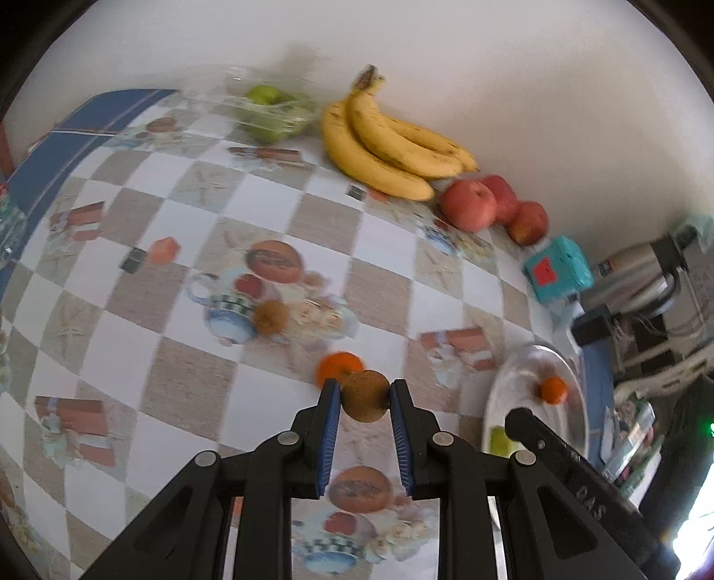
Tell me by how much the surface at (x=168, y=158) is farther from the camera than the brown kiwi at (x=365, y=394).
Close to 9.8 cm.
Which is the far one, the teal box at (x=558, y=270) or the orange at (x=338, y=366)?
The teal box.
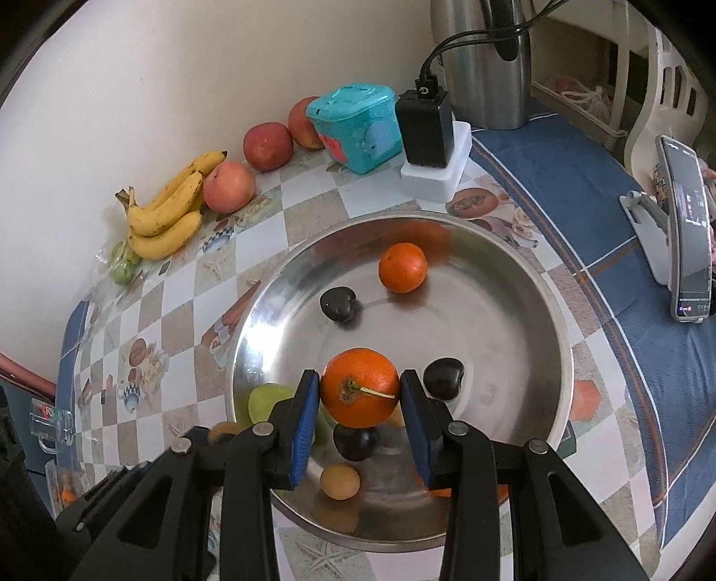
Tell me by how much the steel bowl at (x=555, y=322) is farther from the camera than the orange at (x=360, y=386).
Close to 2.6 cm.
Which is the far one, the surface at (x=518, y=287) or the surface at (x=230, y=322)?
The surface at (x=230, y=322).
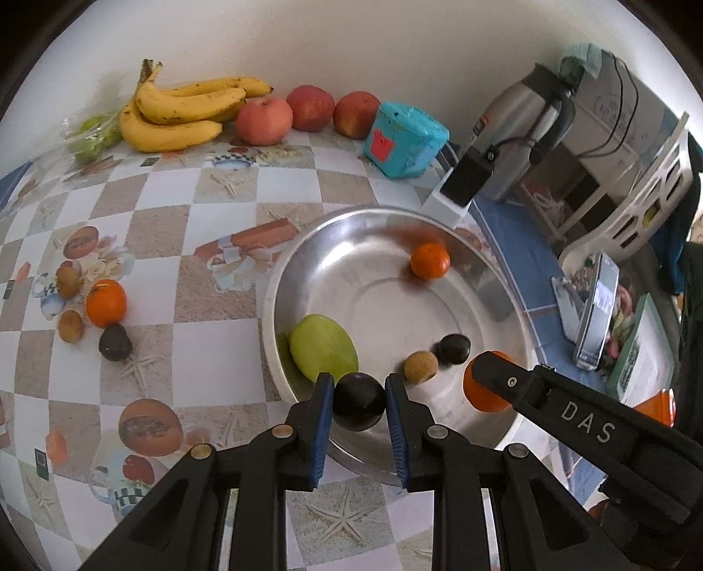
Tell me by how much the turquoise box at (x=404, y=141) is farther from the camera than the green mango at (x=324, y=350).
Close to 11.2 cm.
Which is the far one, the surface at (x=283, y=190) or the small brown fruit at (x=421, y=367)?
The surface at (x=283, y=190).
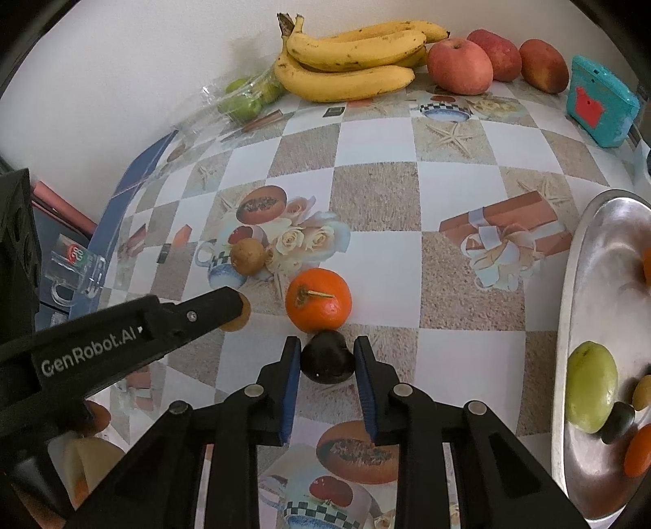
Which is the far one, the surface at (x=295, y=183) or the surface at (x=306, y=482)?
The surface at (x=295, y=183).
